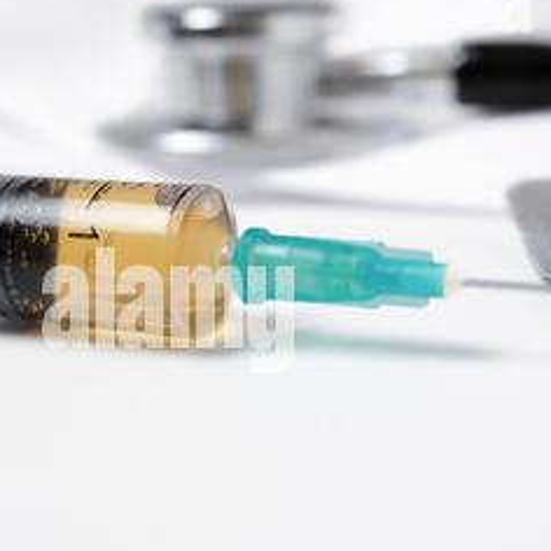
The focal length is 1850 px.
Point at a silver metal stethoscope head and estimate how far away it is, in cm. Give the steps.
Pixel: (260, 85)
Opposite edges: (106, 127), (447, 71)
Size in pixels = √((447 - 106)² + (127 - 71)²) = 346 px
Real size ≈ 5.5 cm
Depth = focal length · real size / size in pixels = 1850 · 5.5 / 346 = 29.4 cm
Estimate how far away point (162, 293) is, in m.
0.222
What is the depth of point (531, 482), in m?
0.201
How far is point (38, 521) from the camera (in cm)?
19.9
